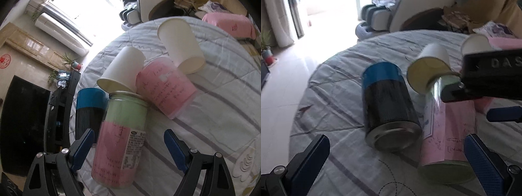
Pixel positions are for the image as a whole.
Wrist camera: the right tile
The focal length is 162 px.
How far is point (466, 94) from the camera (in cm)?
12.8
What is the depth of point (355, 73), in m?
0.301
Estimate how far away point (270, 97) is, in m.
1.225
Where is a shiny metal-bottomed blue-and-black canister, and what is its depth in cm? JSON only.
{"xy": [386, 107], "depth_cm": 17.2}
